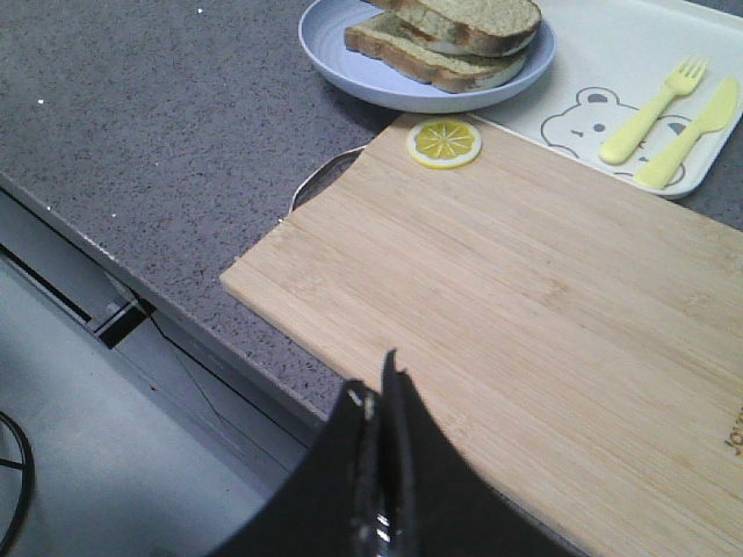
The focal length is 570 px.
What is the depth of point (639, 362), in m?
0.332
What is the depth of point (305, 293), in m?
0.375
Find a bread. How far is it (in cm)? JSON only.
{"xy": [377, 37], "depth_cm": 49.8}
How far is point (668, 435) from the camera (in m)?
0.306
